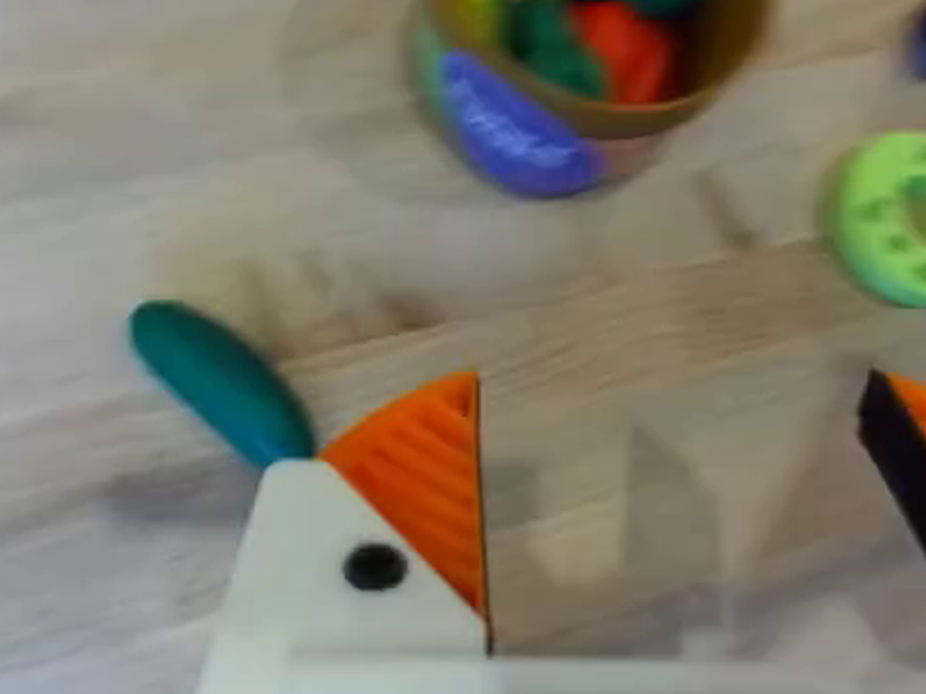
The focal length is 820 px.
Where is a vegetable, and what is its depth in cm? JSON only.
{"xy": [219, 379], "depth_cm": 31.0}
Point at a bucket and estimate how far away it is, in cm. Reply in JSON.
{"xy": [584, 59], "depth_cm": 31.4}
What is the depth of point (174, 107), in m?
0.359
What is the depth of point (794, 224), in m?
0.410
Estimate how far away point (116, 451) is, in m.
0.322
